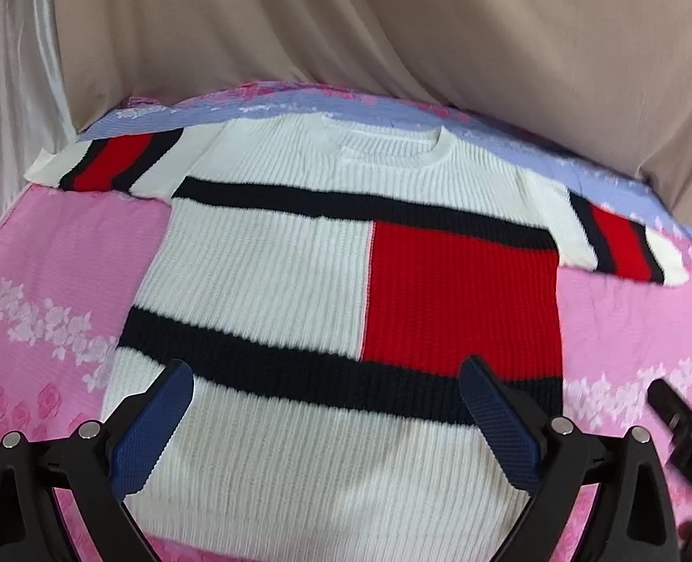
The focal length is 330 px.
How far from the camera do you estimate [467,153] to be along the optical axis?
17.02 inches

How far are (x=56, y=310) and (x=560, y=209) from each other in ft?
2.156

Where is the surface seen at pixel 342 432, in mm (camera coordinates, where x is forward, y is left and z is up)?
(229, 1, -114)

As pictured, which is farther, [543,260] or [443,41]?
[443,41]

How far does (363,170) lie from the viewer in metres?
0.391

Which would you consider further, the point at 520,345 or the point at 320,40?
the point at 320,40

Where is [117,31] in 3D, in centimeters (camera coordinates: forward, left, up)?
(35.9, 41.6, 46.1)

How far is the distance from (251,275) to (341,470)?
0.184 m

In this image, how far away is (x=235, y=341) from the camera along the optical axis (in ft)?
0.840

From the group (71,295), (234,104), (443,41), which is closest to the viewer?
(71,295)

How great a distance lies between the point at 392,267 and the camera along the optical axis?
0.315 meters

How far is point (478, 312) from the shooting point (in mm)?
296

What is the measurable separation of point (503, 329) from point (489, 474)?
0.444 feet

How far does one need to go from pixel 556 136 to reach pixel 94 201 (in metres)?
0.776

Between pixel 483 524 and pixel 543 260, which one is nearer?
pixel 483 524

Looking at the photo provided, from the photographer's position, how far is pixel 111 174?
359 millimetres

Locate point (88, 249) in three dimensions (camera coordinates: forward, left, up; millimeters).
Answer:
(297, 302, 34)

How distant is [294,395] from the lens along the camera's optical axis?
0.786ft

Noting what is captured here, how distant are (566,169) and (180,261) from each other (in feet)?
2.038

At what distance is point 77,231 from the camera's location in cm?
31.0

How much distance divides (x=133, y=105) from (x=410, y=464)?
2.489 feet

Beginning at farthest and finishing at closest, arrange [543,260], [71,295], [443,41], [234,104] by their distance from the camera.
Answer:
1. [234,104]
2. [443,41]
3. [543,260]
4. [71,295]

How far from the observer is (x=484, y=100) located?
48.8 cm
